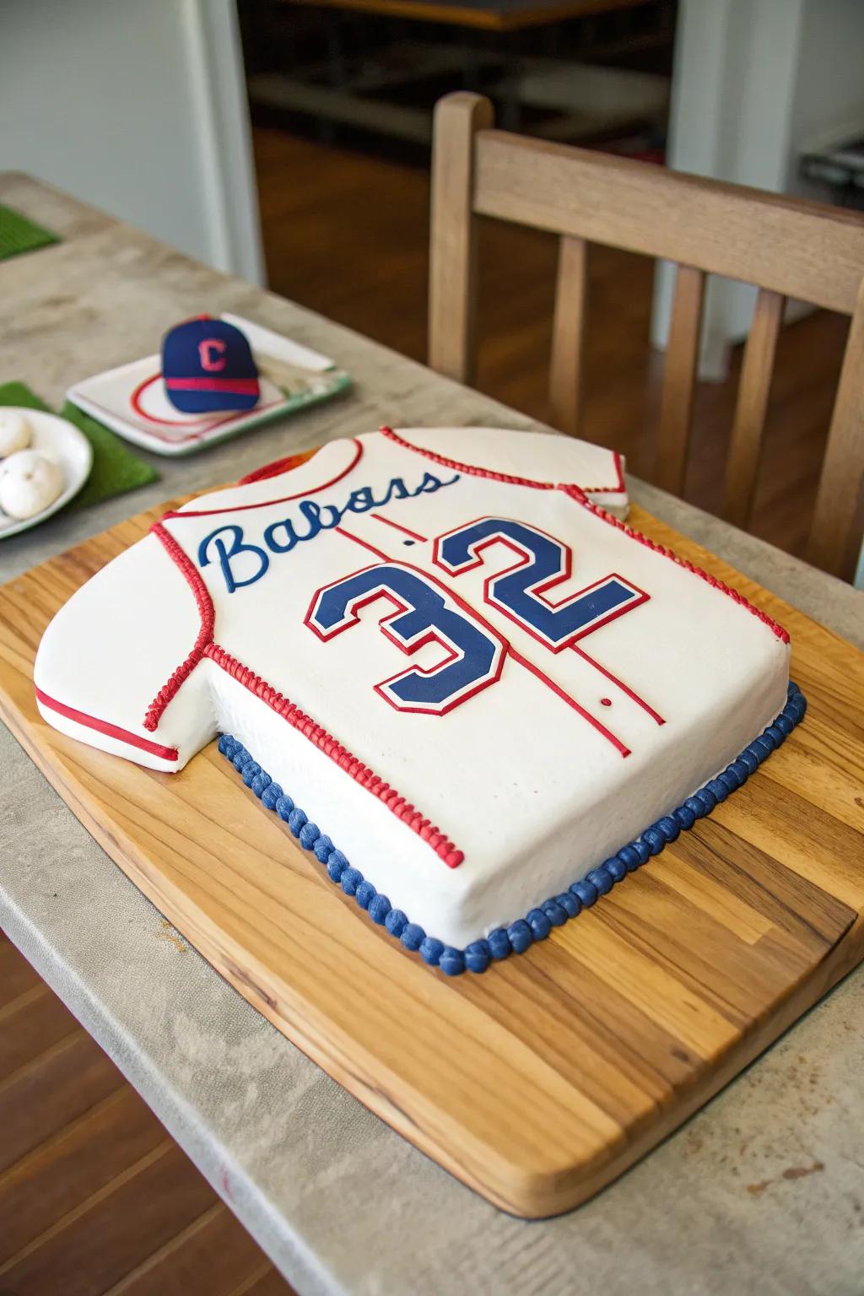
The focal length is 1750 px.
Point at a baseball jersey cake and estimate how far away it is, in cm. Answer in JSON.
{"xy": [434, 672], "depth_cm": 88.2}
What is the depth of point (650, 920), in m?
0.84
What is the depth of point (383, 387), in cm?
127.8
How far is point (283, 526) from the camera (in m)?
0.98
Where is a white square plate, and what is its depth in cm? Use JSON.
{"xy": [191, 433], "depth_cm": 120.1}
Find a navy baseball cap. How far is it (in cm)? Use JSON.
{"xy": [208, 367], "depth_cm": 119.8}
